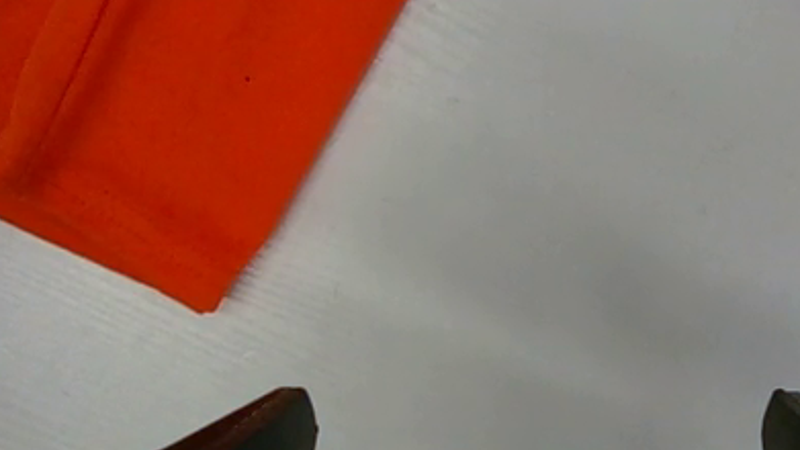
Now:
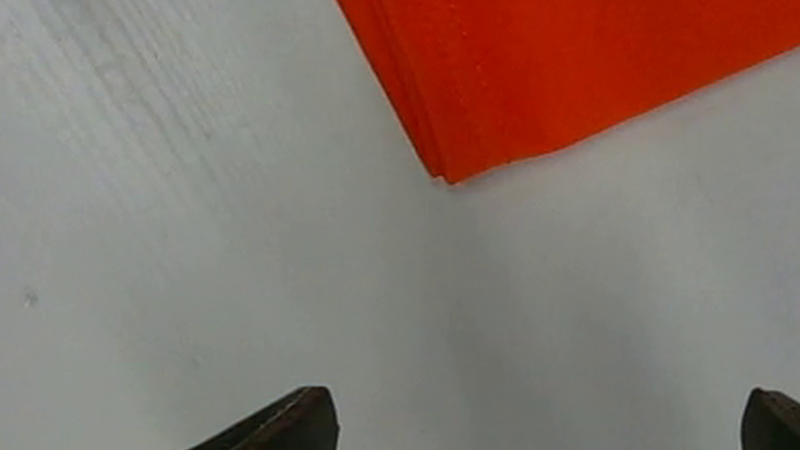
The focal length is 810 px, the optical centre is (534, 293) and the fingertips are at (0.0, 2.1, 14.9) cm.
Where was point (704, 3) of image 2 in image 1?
[286, 81]
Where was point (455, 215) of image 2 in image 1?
[232, 329]
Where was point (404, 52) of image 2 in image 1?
[119, 254]
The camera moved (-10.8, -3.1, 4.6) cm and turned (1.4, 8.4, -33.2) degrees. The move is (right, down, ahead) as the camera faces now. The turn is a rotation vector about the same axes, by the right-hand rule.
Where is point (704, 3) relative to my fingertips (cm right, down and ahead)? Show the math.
Match in image 1: (286, 81)
Lens distortion: small
Without the rotation = (286, 81) rotated by (-1.4, -8.4, 33.2) degrees = (320, -46)
Disparity in x = 320 − 704 = -384 px
Pixels from centre = 320 − 534 = -214 px
Depth = (focal length × move right − pixels from centre × move ahead) / disparity = (810 × (-10.8) − (-214) × 4.6) / (-384) = (-8748 − (-984.4)) / (-384) = -7763.6 / (-384) = 20.2 cm
Right of the camera = (x − centre x) × depth / focal length = (704 − 534) × 20.2 / 810 = 4.2 cm
Down from the camera = (y − centre y) × depth / focal length = (3 − 293) × 20.2 / 810 = -7.2 cm
From the fingertips = (right, down, depth) − fingertips = (4.2, -7.2, 20.2) − (0.0, 2.1, 14.9) = (4.2, -9.3, 5.3) cm
Would closing now pinch that exact spot? no
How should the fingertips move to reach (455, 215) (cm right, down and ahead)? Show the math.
Match in image 1: (232, 329)
Lens distortion: small
Without the rotation = (232, 329) rotated by (-1.4, -8.4, 33.2) degrees = (122, 133)
Disparity in x = 122 − 455 = -333 px
Pixels from centre = 122 − 534 = -412 px
Depth = (focal length × move right − pixels from centre × move ahead) / disparity = (810 × (-10.8) − (-412) × 4.6) / (-333) = (-8748 − (-1895.2)) / (-333) = -6852.8 / (-333) = 20.6 cm
Right of the camera = (x − centre x) × depth / focal length = (455 − 534) × 20.6 / 810 = -2.0 cm
Down from the camera = (y − centre y) × depth / focal length = (215 − 293) × 20.6 / 810 = -2.0 cm
From the fingertips = (right, down, depth) − fingertips = (-2.0, -2.0, 20.6) − (0.0, 2.1, 14.9) = (-2.0, -4.1, 5.7) cm
Would closing now pinch that exact spot? no
